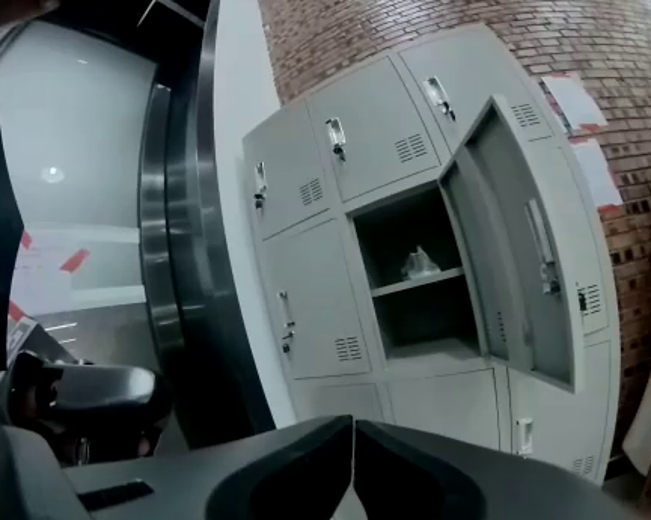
Query: Which of these two is further from the camera: the spot at (x=388, y=255), the spot at (x=529, y=314)?
Result: The spot at (x=388, y=255)
Query: Given the spot at (x=279, y=377) and the spot at (x=492, y=398), return the one farther from the camera.
Result: The spot at (x=279, y=377)
Query: Say the depth of the spot at (x=279, y=273). (in centimetres)
Result: Approximately 70.7 cm
Query: In this picture, how far from the camera is the spot at (x=335, y=279) (centimetres)?
Result: Approximately 60.7 cm
Query: Tell me the distance between the camera and the spot at (x=407, y=397). (in centimetres)
Result: Approximately 47.6 cm
Query: Compute the norm of the vector from the spot at (x=279, y=377) to the spot at (x=492, y=398). (in centimetres)
Result: Approximately 62.7 cm
